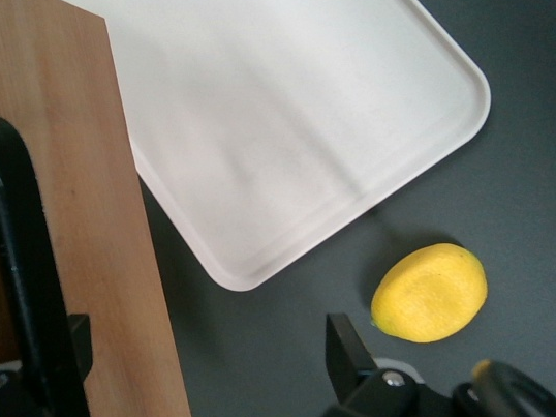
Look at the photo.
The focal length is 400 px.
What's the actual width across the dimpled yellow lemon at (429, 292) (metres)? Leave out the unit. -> 0.08
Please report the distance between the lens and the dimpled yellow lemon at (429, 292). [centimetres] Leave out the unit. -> 27
